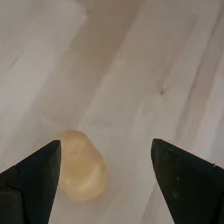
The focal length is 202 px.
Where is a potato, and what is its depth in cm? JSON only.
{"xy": [81, 165], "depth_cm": 15.1}
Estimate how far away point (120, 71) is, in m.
0.21
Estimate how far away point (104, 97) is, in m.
0.20
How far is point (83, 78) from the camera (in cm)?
20.3
